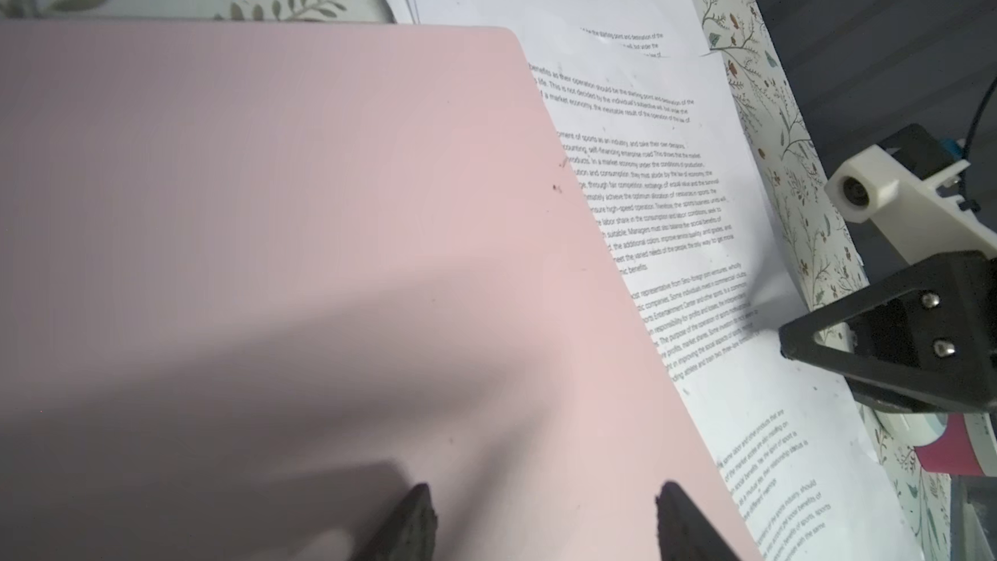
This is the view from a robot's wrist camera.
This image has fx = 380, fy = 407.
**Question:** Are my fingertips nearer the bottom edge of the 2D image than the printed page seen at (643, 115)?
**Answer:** yes

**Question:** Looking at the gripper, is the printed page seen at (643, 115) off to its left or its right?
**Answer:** right

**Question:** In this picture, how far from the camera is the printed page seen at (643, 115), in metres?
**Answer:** 0.218

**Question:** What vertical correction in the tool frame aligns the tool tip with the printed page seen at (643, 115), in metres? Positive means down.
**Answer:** -0.071

